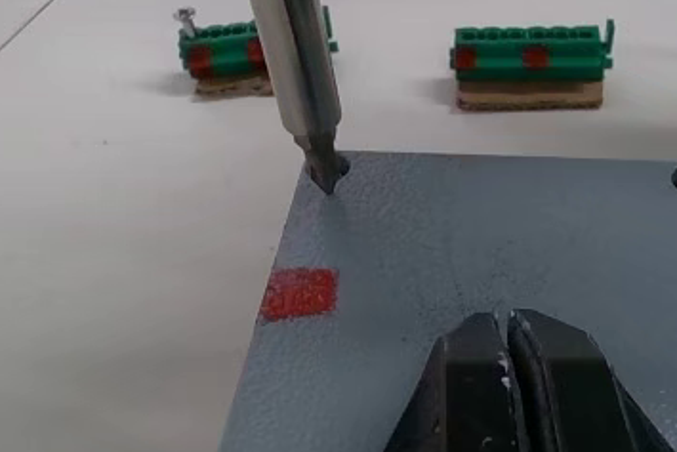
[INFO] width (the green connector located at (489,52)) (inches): 0.6
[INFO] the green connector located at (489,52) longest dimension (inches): 1.9
